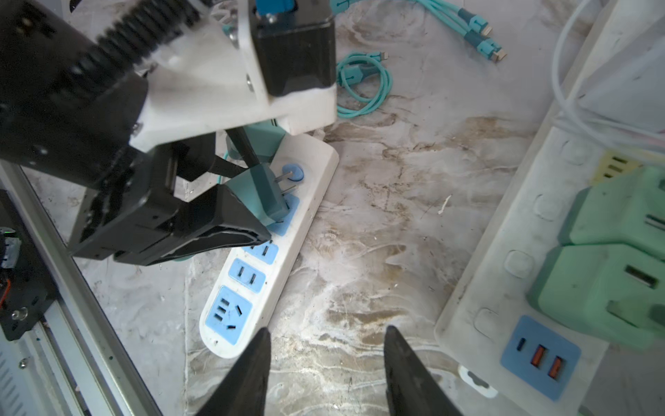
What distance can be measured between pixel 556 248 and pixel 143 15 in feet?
0.753

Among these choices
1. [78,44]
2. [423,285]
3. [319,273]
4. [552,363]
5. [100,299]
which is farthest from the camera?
[100,299]

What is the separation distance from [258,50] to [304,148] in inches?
4.97

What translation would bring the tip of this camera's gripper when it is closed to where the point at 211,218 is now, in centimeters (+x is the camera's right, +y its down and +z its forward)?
(-5.7, -4.5, 1.9)

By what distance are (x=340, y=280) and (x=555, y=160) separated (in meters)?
0.179

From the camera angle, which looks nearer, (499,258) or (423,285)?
(499,258)

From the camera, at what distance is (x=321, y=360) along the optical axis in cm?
19.9

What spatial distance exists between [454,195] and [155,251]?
216mm

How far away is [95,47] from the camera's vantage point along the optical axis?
7.6 centimetres

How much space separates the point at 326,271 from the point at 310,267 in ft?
0.050

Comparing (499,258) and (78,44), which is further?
(499,258)

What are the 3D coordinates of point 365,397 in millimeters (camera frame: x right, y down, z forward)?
(31, 142, 186)

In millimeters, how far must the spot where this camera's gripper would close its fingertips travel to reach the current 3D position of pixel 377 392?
131

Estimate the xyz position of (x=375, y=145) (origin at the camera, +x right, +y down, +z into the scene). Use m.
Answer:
(0.046, -0.055, 0.224)

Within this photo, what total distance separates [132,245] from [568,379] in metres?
0.252

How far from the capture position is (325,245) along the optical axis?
216mm

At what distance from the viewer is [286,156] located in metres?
0.209

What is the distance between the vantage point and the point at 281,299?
21.6cm

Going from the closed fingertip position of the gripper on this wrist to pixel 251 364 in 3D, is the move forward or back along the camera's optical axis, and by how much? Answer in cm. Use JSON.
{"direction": "back", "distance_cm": 2.2}

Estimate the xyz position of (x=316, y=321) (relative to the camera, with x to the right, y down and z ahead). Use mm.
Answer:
(-10, 94, 206)

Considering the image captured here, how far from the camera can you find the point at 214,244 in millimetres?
157

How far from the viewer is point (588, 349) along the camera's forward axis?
0.139 metres

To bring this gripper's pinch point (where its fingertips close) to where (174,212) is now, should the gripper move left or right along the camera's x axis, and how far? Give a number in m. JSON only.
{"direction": "left", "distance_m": 0.067}

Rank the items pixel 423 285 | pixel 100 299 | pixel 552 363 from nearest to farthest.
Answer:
1. pixel 552 363
2. pixel 423 285
3. pixel 100 299

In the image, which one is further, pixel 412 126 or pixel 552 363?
pixel 412 126

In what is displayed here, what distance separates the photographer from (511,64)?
211 millimetres

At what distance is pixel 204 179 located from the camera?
0.260 meters
